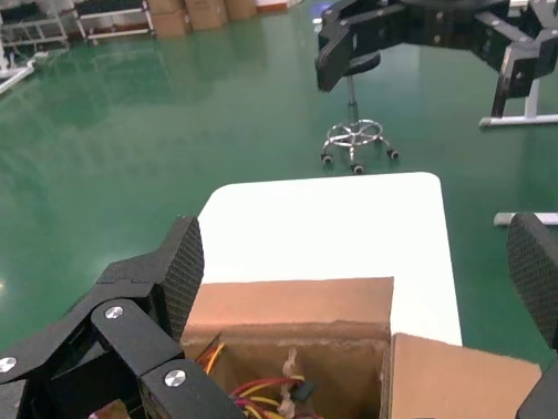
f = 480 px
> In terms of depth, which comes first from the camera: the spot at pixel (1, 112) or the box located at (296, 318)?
the box located at (296, 318)
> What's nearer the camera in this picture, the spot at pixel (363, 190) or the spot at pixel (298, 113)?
the spot at pixel (363, 190)
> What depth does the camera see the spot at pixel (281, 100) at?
3.46 m
